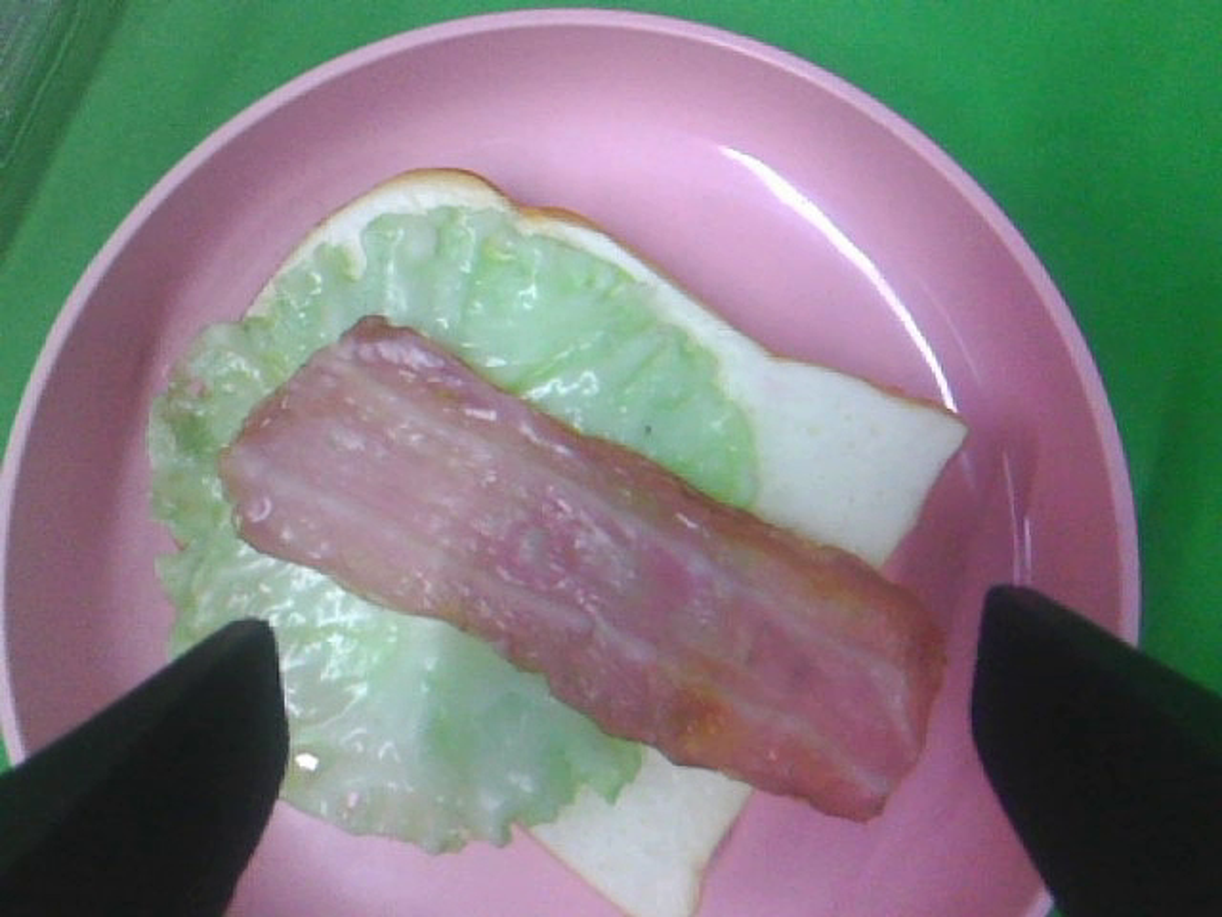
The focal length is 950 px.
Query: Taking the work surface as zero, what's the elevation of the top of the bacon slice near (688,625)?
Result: Its top is 1.3 inches up.
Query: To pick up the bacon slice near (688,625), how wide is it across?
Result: Just about 1.7 inches.
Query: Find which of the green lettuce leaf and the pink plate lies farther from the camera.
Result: The pink plate lies farther out.
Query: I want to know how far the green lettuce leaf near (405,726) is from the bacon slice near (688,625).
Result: Best guess: 2.1 inches.
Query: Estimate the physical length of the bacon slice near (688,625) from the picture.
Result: Best guess, 5.4 inches.
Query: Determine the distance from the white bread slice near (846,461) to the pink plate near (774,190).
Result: Roughly 2.4 inches in a straight line.
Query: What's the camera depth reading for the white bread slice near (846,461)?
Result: About 7.0 inches from the camera.
